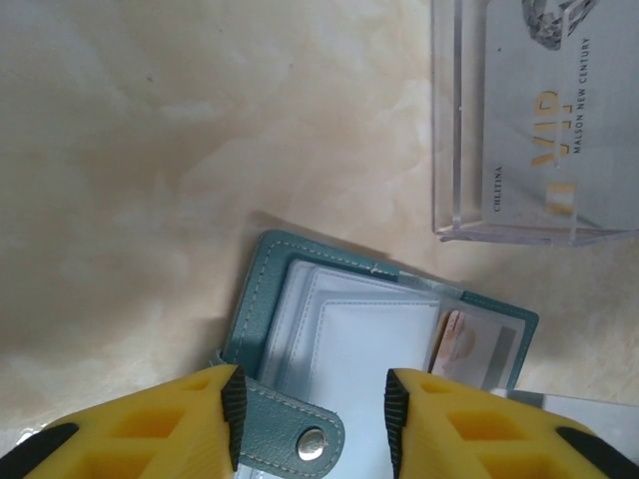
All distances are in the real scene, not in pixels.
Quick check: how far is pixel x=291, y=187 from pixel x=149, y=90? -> 0.049 m
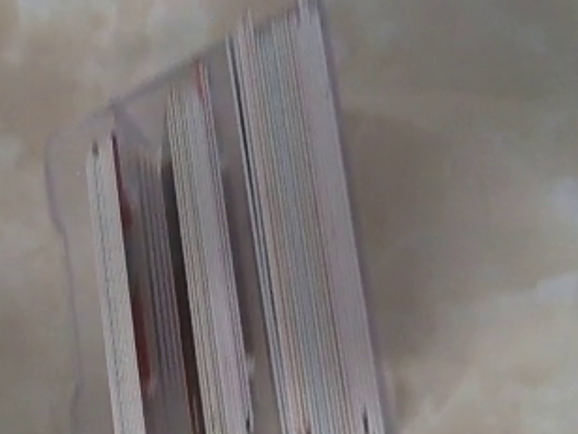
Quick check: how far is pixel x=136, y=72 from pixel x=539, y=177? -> 0.143 m
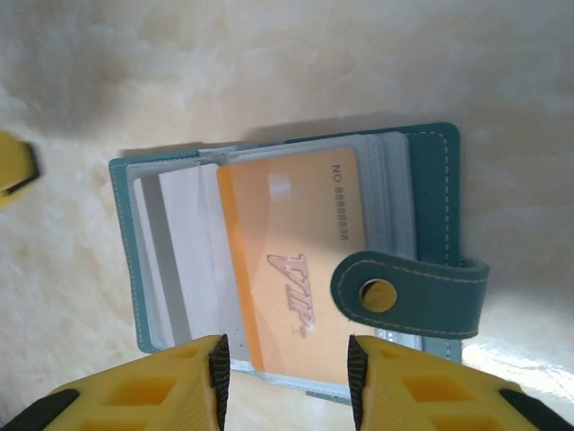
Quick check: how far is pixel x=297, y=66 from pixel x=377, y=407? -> 0.109 m
